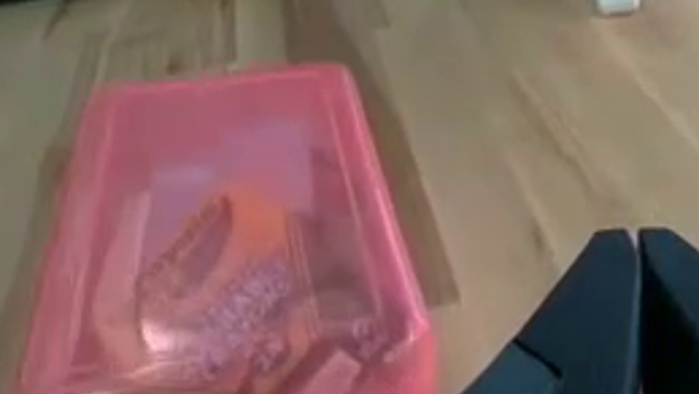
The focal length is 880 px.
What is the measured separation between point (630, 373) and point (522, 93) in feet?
1.436

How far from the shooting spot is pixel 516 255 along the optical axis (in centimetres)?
38.0

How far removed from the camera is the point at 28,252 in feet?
1.486

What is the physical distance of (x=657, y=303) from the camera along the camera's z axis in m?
0.082

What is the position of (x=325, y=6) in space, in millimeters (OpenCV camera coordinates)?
(-15, -137, 640)

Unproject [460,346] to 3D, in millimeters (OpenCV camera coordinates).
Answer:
(44, 58, 345)

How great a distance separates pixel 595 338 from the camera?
0.238 ft

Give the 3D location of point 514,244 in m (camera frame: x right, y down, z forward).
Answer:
(0.074, 0.021, 0.387)

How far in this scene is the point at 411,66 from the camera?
1.780 feet

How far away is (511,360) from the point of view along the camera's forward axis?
0.232 feet

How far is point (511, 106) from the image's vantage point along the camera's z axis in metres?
0.482

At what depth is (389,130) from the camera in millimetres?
483

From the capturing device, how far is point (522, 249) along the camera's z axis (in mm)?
382
